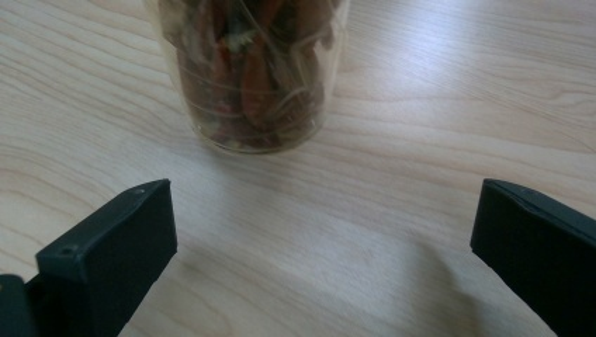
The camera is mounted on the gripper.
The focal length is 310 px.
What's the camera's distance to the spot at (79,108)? About 13.2 centimeters from the camera.
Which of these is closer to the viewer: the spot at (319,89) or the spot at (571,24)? The spot at (319,89) sits closer.
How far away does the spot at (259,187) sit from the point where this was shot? I'd estimate 11.6 centimeters.
